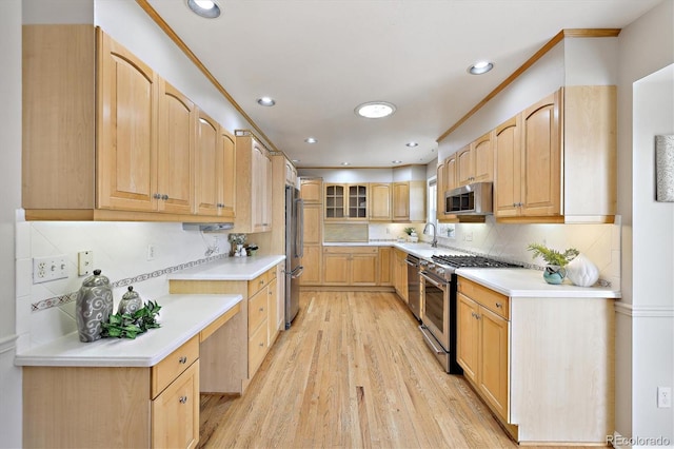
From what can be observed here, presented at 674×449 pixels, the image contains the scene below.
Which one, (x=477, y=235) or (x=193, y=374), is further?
(x=477, y=235)

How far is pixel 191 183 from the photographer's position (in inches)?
77.8

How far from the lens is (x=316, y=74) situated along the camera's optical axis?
7.81 ft

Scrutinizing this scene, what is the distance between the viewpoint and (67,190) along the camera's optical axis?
1.24m

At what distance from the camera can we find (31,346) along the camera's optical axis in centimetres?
128

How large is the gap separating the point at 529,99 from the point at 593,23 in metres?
0.52

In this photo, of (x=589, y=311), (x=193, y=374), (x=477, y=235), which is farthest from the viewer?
(x=477, y=235)

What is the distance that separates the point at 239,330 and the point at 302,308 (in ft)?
8.37

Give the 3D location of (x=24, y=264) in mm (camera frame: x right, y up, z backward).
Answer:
(-1316, -166, -1268)

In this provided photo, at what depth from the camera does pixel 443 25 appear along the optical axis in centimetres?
179

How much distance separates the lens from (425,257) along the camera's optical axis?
3561 mm

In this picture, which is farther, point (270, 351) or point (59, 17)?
point (270, 351)

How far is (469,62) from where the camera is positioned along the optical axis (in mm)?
2207

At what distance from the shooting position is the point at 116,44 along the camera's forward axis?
132cm

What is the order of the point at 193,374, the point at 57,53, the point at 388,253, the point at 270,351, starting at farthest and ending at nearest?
the point at 388,253
the point at 270,351
the point at 193,374
the point at 57,53

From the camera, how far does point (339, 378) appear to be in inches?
104

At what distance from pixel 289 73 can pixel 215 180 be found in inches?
40.3

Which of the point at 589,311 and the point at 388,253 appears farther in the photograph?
the point at 388,253

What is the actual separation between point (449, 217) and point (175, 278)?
120 inches

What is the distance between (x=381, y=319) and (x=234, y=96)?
3.35m

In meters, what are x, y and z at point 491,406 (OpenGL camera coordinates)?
(1.09, -1.29, -2.13)

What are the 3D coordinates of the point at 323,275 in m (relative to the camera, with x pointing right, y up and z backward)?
(-0.26, -1.02, -5.98)

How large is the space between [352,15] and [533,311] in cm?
208
